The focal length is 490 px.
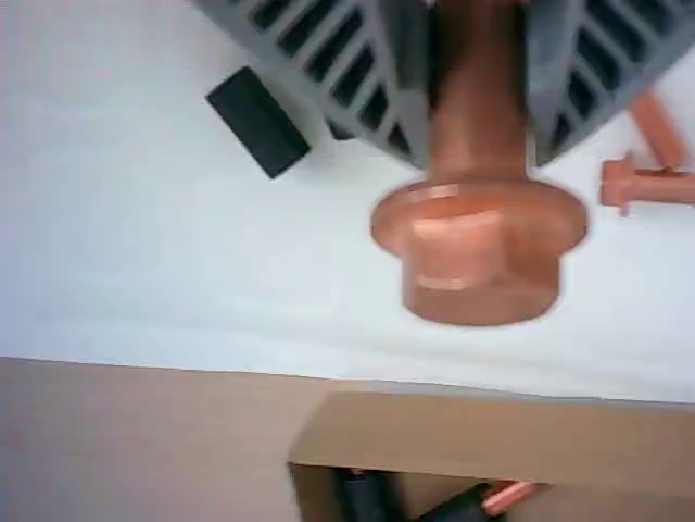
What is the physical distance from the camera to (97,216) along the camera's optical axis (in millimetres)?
291

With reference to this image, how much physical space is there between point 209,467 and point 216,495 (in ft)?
0.047

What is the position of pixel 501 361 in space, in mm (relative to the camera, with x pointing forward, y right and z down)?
(295, 98, 63)

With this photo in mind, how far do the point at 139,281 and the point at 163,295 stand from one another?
16mm

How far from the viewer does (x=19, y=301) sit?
0.859ft

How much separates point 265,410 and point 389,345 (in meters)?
0.082

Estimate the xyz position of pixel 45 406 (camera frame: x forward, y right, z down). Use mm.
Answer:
(249, -146, 76)

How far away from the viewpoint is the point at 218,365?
11.15 inches

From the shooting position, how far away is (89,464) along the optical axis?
24.5 cm

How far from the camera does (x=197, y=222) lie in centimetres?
29.6

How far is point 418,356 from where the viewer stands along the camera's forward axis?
0.978ft

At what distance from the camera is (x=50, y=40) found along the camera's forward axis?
299 mm

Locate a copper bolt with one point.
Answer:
(478, 234)

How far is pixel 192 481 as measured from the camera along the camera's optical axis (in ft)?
0.840

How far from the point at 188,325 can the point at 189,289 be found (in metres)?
0.021
